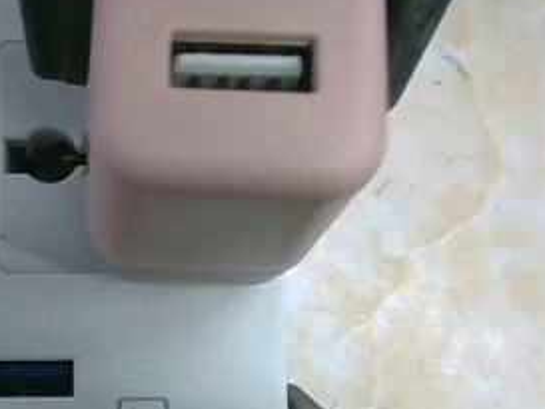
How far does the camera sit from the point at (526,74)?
202mm
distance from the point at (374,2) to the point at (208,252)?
30mm
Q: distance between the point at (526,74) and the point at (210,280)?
109mm
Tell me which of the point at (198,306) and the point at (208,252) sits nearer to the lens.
The point at (208,252)
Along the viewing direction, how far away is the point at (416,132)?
191mm
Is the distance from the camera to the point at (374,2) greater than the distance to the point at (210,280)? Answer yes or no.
No
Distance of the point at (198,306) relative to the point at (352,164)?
51mm
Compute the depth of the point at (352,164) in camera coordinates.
76mm
